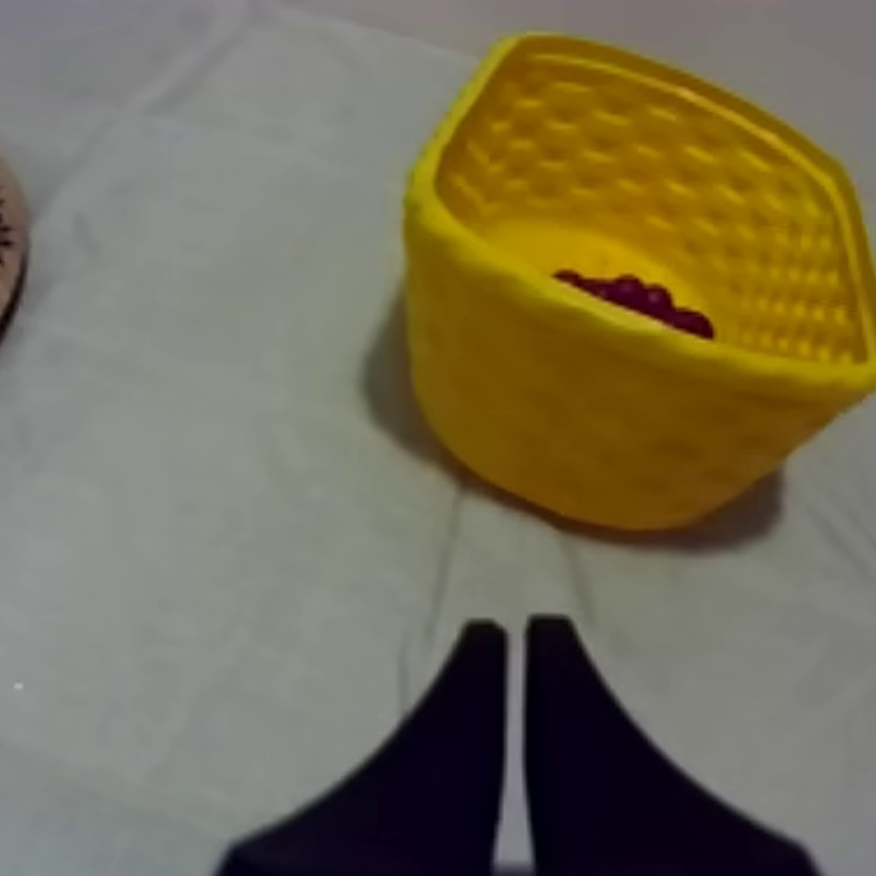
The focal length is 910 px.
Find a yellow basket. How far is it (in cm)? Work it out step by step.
Location: (609, 420)
Endpoints: (409, 188), (846, 407)
Size in the image = sqrt((846 - 409)^2 + (407 - 188)^2) = 489 px
Actual size ≈ 15.7 cm
Distance = focal length * actual size / size in the image = 910 * 15.7 / 489 = 29.2 cm
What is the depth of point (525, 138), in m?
0.421
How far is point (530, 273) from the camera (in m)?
0.260
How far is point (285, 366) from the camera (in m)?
0.351
